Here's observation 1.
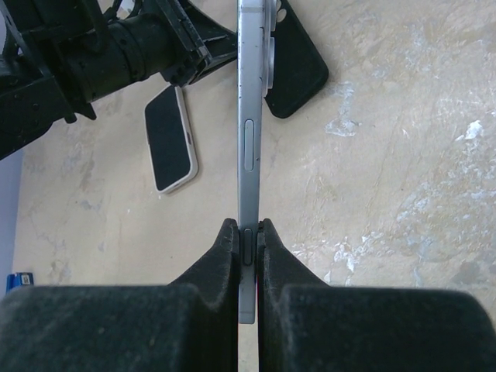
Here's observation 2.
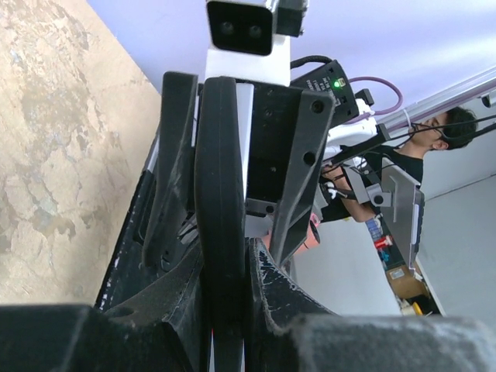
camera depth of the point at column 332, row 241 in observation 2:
3.050 metres
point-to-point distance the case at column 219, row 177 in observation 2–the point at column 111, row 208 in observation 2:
0.359 metres
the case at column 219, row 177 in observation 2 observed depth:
0.092 metres
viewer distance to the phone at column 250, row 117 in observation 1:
0.104 metres
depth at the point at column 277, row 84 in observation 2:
0.214 metres
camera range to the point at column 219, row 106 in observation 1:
0.437 metres
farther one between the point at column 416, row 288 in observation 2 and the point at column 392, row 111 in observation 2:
the point at column 416, row 288 in observation 2
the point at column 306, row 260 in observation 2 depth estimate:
2.972 metres
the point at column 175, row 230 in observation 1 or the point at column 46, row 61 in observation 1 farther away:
the point at column 175, row 230 in observation 1
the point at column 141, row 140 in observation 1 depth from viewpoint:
0.520 metres
